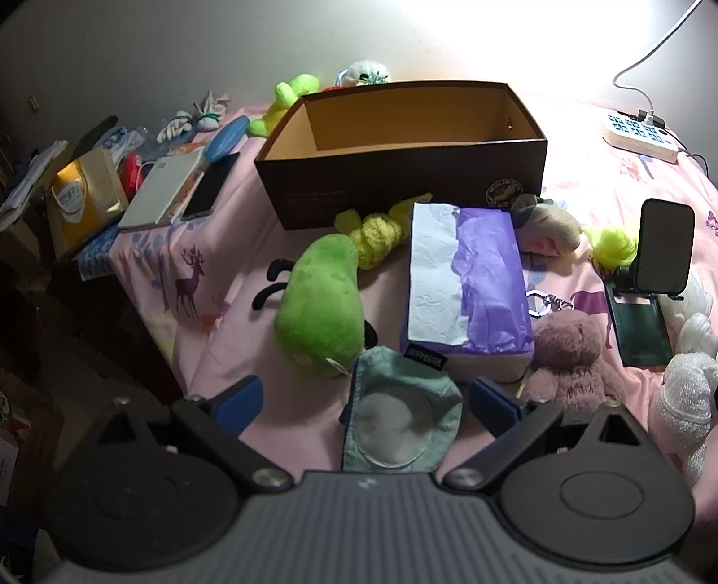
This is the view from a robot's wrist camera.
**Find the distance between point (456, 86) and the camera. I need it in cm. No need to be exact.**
42 cm

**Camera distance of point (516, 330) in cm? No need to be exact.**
23 cm

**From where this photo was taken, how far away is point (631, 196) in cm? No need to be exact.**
36 cm

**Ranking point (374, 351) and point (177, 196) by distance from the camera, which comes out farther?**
Point (177, 196)

